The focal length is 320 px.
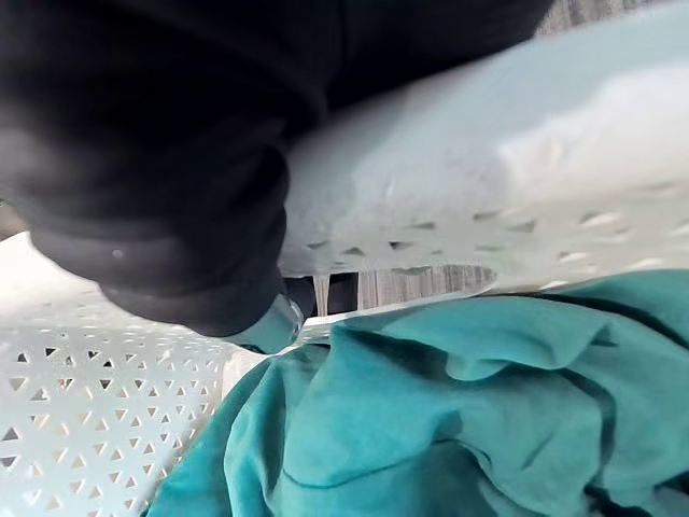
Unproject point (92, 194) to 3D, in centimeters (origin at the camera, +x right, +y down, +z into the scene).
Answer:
(-3.4, -1.1, 4.5)

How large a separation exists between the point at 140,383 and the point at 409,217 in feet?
0.58

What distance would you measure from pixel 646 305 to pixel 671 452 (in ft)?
0.14

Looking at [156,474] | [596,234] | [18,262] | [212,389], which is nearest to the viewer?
[596,234]

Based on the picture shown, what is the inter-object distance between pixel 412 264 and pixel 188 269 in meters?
0.06

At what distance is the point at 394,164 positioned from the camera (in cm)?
6.1

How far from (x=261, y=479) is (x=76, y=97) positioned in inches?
5.35

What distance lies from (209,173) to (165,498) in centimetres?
17.0

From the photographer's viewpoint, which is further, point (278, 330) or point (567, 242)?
point (278, 330)

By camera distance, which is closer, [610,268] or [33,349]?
[610,268]

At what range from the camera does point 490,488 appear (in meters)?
0.11

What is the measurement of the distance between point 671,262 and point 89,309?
0.603 feet

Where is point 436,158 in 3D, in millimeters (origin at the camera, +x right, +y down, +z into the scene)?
(18, -21, 59)

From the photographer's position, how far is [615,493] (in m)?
0.10

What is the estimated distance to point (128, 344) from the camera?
0.17 meters

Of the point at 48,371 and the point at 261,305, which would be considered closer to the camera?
the point at 261,305

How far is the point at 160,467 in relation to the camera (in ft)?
0.59

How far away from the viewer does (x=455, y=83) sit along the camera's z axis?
55 millimetres

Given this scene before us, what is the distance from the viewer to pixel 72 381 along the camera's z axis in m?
0.14

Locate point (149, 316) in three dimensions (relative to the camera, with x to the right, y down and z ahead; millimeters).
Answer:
(-42, 10, 72)

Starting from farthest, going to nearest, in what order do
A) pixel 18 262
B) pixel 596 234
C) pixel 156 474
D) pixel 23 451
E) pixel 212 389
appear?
1. pixel 212 389
2. pixel 156 474
3. pixel 23 451
4. pixel 18 262
5. pixel 596 234

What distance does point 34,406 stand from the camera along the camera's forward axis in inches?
5.23

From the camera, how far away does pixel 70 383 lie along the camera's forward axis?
14.4cm
